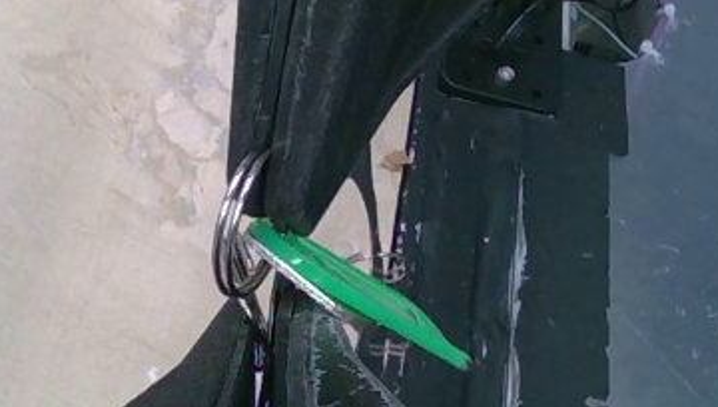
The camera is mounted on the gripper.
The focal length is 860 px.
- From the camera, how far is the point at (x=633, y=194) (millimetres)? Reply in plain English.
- The camera sees the point at (x=633, y=194) at a depth of 477mm.
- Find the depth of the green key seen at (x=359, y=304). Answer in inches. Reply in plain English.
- The distance from the camera to the green key seen at (x=359, y=304) is 5.5in.
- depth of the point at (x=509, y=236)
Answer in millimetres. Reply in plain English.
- The distance from the camera to the point at (x=509, y=236) is 446mm.
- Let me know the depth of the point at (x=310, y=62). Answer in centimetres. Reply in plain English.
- The point at (x=310, y=62) sits 11.0cm from the camera.
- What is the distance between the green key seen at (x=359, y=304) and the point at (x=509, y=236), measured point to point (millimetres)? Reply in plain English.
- The Euclidean distance from the green key seen at (x=359, y=304) to the point at (x=509, y=236) measures 315mm.
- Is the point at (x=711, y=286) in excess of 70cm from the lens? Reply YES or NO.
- NO.
